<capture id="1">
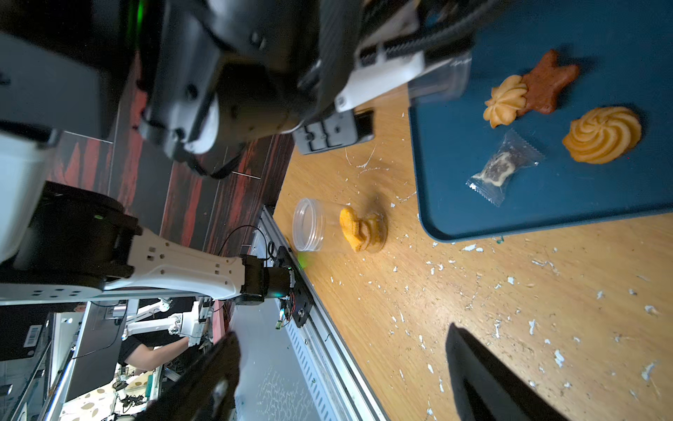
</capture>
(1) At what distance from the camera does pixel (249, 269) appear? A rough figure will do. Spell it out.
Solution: forty-seven centimetres
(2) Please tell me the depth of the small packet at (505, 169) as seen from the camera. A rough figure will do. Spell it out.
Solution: twenty-two centimetres
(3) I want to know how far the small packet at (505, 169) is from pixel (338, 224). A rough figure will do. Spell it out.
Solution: nineteen centimetres
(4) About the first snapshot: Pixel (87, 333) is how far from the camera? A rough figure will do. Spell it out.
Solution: seventy-five centimetres
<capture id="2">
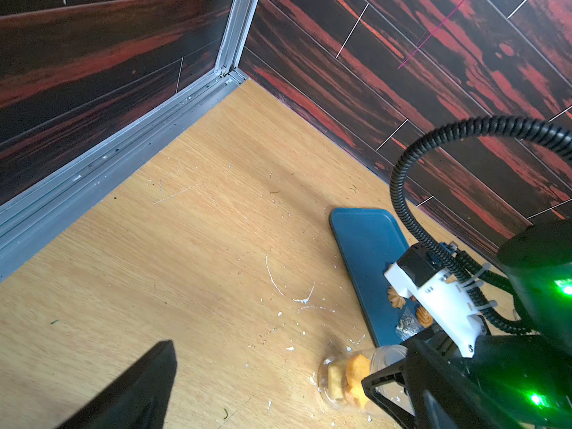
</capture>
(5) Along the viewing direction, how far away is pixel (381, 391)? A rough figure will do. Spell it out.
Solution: twenty-four centimetres
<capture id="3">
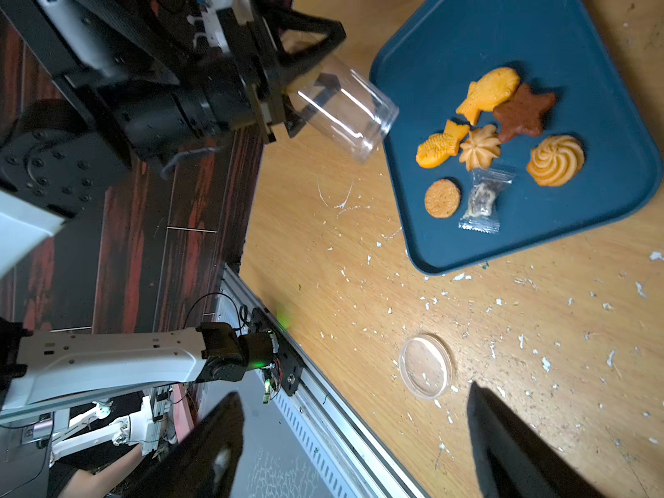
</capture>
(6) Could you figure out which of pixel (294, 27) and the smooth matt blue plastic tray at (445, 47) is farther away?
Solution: the smooth matt blue plastic tray at (445, 47)
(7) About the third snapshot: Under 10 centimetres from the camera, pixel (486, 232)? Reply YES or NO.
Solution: NO
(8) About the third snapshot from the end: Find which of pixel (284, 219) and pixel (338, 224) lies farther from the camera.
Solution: pixel (284, 219)
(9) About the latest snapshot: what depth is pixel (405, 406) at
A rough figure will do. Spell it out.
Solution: thirty-four centimetres
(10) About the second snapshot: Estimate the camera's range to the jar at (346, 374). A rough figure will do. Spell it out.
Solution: thirty centimetres
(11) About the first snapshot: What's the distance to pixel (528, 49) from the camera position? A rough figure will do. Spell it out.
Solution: twenty-three centimetres
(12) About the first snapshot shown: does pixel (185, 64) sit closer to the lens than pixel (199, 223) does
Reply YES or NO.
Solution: YES
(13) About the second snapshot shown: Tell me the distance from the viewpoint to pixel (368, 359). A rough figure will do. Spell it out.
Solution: twenty-nine centimetres
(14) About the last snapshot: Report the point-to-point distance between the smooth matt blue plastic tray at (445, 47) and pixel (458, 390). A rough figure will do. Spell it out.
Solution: thirty-seven centimetres
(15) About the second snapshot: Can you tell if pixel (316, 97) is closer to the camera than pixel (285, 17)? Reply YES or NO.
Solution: NO
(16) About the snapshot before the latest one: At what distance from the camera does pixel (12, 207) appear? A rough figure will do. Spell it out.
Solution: twenty-eight centimetres
